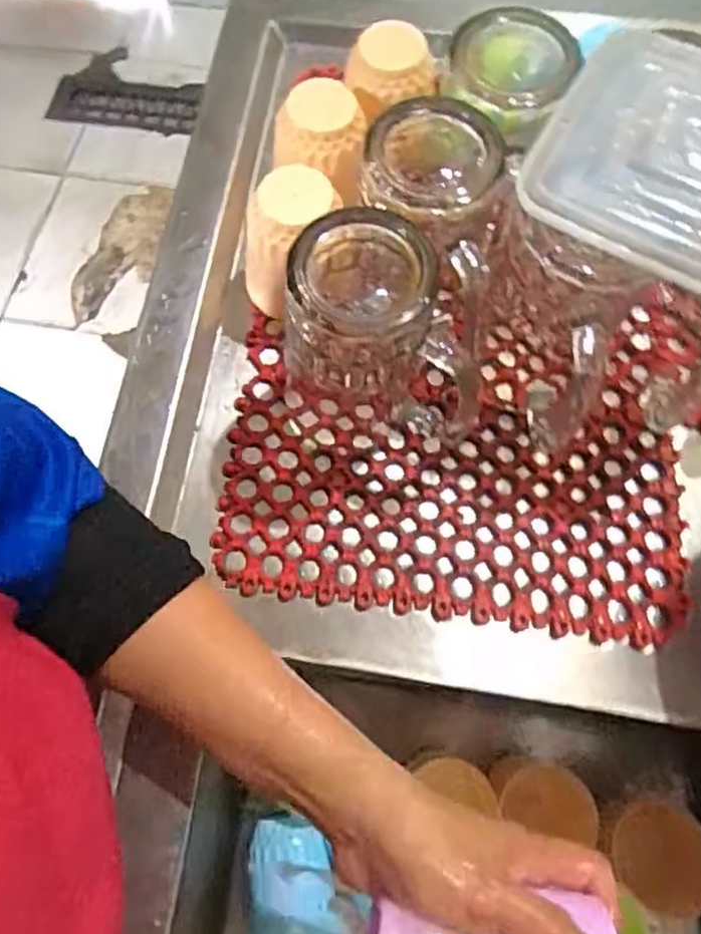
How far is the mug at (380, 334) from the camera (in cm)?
42.5
